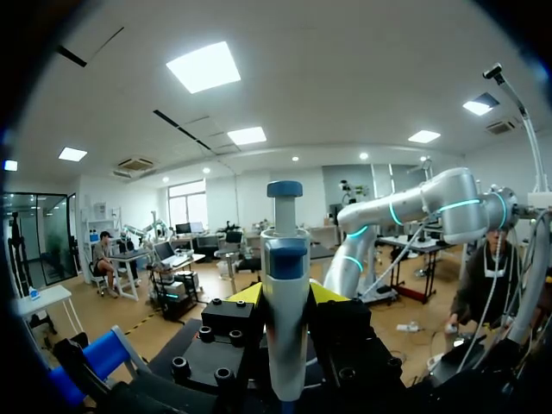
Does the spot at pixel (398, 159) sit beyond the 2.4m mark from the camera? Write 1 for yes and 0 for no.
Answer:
1
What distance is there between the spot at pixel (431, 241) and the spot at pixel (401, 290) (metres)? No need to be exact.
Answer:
~0.8m
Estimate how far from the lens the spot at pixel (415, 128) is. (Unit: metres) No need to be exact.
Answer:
~2.7m
